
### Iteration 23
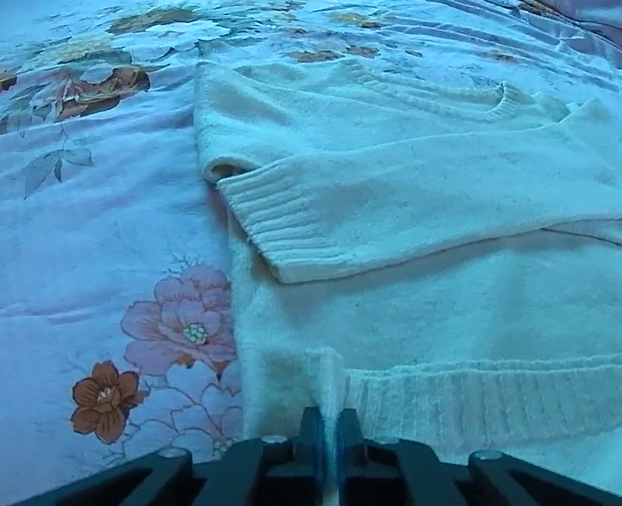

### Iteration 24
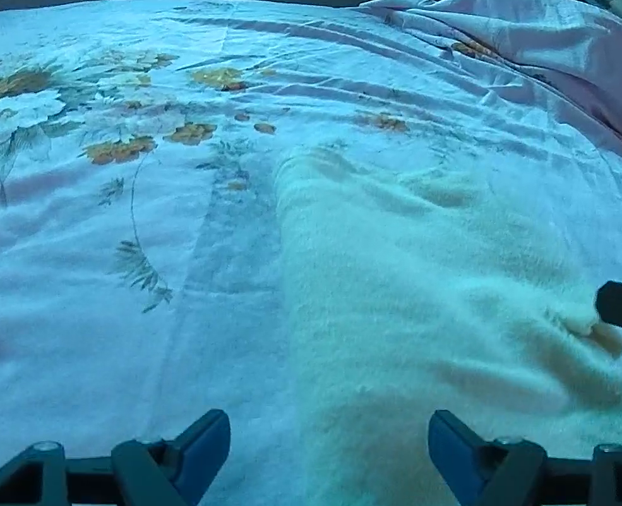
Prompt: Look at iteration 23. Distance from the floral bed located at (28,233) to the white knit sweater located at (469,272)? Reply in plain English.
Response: It comes to 23.7 centimetres.

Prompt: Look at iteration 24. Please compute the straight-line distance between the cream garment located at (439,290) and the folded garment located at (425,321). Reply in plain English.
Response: Around 3.0 centimetres.

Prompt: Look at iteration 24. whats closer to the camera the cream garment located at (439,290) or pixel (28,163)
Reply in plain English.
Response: Looks like the cream garment located at (439,290).

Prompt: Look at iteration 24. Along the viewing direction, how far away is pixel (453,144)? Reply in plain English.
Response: Around 46.4 centimetres.

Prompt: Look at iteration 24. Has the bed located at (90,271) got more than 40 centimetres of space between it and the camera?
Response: nope

